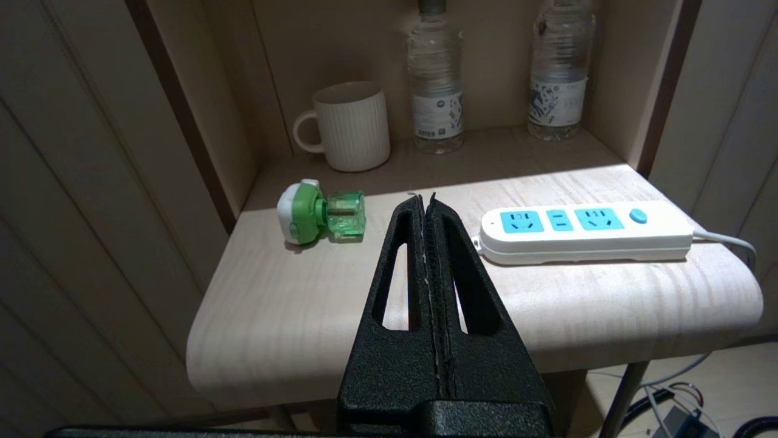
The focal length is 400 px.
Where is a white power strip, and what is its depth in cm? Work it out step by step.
Position in the image: (586, 231)
Endpoints: (479, 235), (697, 229)
Apparent size = √((697 − 479)² + (235 − 229)²) = 218 px
True size ≈ 17.9 cm
Depth = focal length × true size ÷ apparent size = 400 × 17.9 ÷ 218 = 32.8 cm
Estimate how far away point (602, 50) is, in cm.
46.5
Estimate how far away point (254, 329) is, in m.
0.341
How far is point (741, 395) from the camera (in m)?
1.070
